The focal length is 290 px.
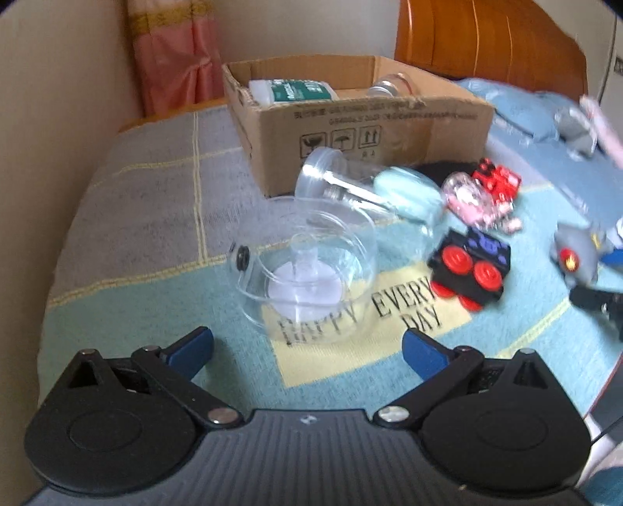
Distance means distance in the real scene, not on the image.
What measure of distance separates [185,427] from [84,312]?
0.156 meters

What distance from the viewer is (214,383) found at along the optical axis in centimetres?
13.3

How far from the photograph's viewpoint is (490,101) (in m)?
0.771

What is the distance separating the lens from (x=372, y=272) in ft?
0.597

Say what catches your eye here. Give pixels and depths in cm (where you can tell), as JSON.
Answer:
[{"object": "clear jar", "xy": [391, 86]}, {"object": "clear round container", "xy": [308, 269]}, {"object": "green label", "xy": [292, 90], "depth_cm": 24.0}]

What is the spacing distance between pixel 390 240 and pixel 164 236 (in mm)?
165

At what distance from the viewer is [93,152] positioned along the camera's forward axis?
1.167ft

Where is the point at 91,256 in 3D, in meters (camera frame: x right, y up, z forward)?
(-0.170, 0.003, 0.182)

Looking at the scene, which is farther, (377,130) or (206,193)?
(206,193)

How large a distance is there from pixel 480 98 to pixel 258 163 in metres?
0.251

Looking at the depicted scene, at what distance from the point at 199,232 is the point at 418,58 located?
1.079 metres

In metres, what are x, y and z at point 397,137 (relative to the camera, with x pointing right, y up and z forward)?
(0.074, 0.102, 0.217)

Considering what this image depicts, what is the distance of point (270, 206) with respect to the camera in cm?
22.1

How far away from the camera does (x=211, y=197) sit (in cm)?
22.8

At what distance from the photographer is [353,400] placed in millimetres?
129

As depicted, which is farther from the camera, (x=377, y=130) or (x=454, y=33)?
(x=454, y=33)

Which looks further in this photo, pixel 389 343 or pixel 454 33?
pixel 454 33

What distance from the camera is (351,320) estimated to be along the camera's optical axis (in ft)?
0.523
